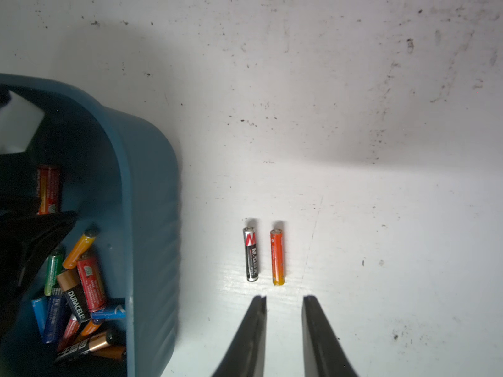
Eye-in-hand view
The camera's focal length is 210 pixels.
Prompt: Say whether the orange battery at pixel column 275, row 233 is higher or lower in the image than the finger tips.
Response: higher

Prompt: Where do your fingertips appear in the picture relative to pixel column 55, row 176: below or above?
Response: below

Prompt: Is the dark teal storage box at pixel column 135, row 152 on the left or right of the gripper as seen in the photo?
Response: left

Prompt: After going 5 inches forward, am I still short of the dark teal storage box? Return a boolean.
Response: false

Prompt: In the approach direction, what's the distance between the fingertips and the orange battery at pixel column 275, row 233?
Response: 2.9 inches

